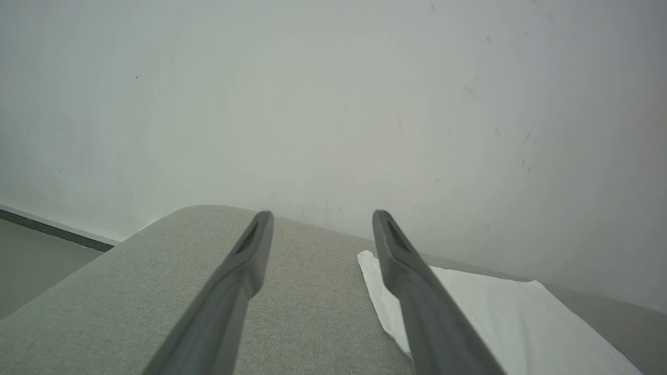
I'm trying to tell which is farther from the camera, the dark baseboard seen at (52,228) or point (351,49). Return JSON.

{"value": "dark baseboard seen at (52,228)"}

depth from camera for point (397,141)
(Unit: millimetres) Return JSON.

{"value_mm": 569}

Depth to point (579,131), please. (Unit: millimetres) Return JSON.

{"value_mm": 505}

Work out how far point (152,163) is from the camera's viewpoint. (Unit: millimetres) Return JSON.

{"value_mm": 689}

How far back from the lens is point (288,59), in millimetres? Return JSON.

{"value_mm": 544}

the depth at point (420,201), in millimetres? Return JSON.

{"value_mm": 609}

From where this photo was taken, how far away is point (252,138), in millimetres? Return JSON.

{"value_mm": 619}

